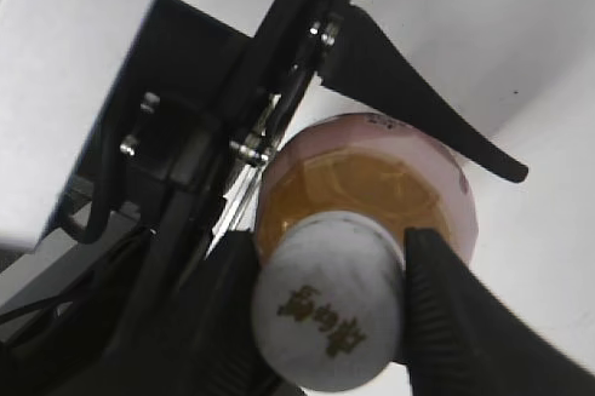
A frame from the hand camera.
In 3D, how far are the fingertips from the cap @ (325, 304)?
1.1 cm
